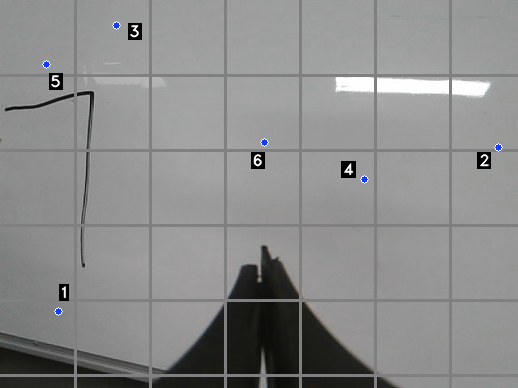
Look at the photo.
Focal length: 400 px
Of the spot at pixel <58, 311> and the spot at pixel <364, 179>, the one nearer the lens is the spot at pixel <364, 179>.
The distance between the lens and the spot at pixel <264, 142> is 34.5 cm.
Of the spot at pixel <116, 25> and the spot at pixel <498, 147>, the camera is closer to the spot at pixel <498, 147>.
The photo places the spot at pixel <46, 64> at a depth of 39.9 cm.
